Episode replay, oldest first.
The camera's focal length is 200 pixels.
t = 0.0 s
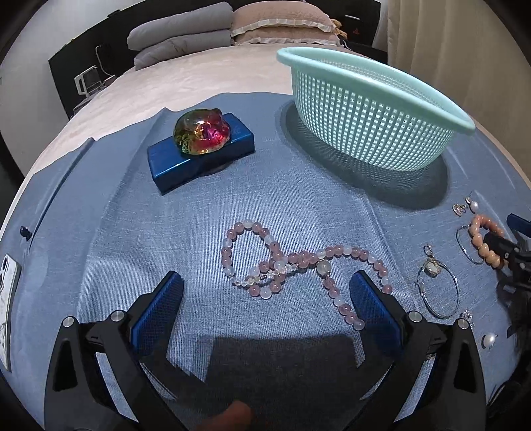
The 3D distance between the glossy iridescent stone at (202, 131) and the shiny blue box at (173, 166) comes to 3.5 centimetres.
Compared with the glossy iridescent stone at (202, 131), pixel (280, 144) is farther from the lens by 4.1 centimetres.
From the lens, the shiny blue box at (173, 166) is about 14.2 centimetres away.
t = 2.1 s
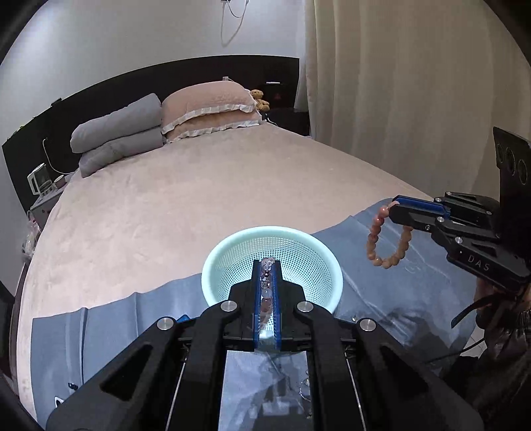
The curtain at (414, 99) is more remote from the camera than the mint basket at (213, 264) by 50.2 centimetres.
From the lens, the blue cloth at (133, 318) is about 27.8 centimetres away.
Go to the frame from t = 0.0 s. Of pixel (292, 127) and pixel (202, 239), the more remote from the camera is pixel (292, 127).
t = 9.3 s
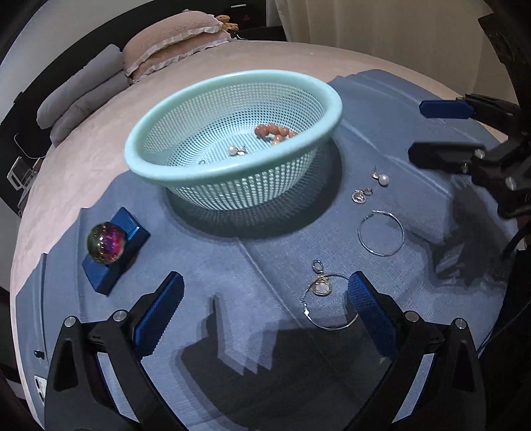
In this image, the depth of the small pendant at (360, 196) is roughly 18.3 centimetres.
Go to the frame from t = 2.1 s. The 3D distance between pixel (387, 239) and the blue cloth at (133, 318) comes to 56.4 centimetres.
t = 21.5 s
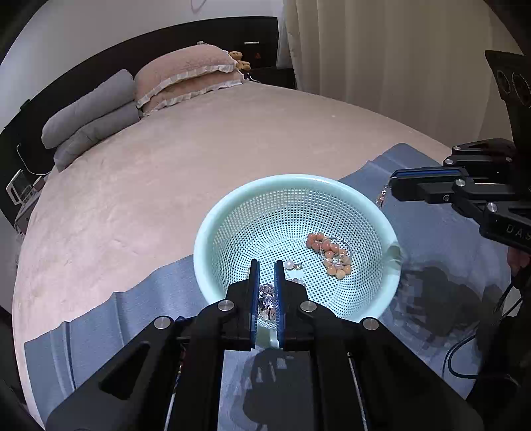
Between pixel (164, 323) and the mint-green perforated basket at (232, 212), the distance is 18.6 centimetres.
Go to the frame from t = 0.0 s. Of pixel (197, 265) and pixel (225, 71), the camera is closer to pixel (197, 265).
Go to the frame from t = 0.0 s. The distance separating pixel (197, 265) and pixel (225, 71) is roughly 44.3 centimetres.
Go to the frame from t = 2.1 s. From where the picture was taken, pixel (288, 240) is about 36.8 centimetres away.
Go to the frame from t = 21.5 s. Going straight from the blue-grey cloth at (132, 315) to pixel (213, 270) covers 15.2 centimetres.
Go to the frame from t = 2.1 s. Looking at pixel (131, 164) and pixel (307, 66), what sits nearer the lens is pixel (131, 164).
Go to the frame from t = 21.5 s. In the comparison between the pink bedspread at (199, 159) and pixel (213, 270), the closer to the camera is pixel (213, 270).
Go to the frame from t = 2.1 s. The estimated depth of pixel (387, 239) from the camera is 42.7 centimetres.
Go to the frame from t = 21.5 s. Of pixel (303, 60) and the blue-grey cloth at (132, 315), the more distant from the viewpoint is pixel (303, 60).
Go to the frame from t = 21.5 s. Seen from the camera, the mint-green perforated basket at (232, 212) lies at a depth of 24.6 centimetres.
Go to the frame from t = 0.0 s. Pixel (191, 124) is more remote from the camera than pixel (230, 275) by 2.6 centimetres.
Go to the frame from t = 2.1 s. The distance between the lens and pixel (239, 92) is 121.3 centimetres.
